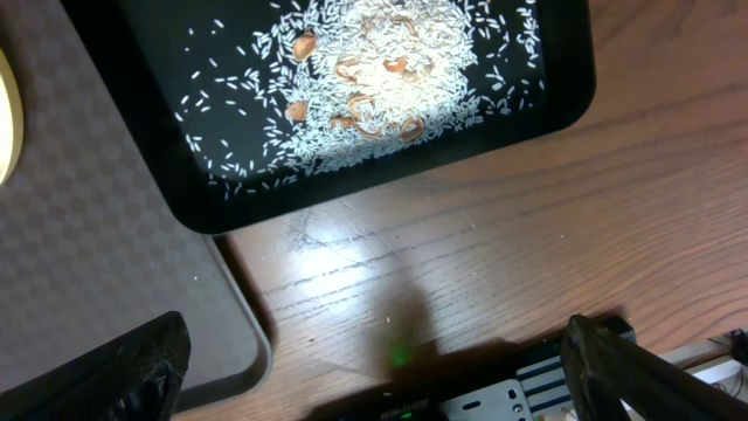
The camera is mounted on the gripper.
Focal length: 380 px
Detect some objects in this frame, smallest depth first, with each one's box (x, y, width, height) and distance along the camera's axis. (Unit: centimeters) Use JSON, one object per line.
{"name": "black tray", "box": [62, 0, 533, 234], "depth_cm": 23.5}
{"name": "brown nut", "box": [293, 33, 24, 29], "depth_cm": 24.4}
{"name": "white rice pile", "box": [279, 0, 204, 173], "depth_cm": 24.7}
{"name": "brown nut", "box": [383, 56, 25, 17], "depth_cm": 24.8}
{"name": "brown nut", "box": [285, 102, 22, 20], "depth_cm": 25.8}
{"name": "brown nut", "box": [331, 116, 24, 13], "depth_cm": 26.1}
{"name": "gray baking tray", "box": [0, 0, 272, 410], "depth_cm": 28.9}

